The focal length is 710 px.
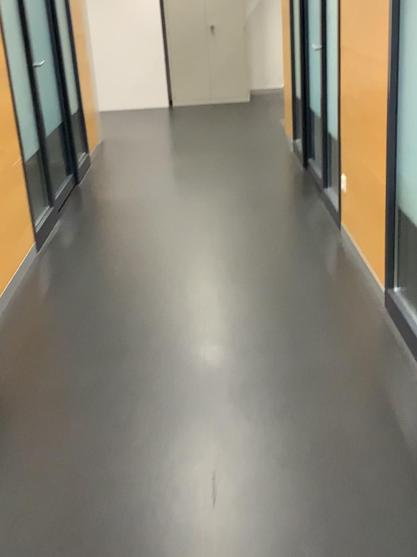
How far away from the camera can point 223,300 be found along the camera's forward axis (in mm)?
3446

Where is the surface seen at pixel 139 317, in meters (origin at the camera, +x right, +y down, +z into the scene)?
(-0.32, 0.18, 3.34)

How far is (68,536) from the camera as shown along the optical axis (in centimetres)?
207

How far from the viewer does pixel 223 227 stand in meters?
4.45

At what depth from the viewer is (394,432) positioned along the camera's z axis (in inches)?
94.1

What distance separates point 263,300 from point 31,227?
145 centimetres

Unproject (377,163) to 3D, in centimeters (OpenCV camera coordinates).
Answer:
(79, -54, 328)

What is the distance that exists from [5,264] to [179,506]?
1.84 m

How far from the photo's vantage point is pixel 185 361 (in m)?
2.92

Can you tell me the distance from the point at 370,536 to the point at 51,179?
3489mm

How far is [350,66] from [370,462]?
6.88ft

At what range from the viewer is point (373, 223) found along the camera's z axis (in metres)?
3.49

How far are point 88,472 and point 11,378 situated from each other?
738mm

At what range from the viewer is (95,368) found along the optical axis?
115 inches

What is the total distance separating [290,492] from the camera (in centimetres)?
216

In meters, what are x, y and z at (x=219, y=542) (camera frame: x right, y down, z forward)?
(0.03, 0.71, 2.00)

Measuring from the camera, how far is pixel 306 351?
293 cm
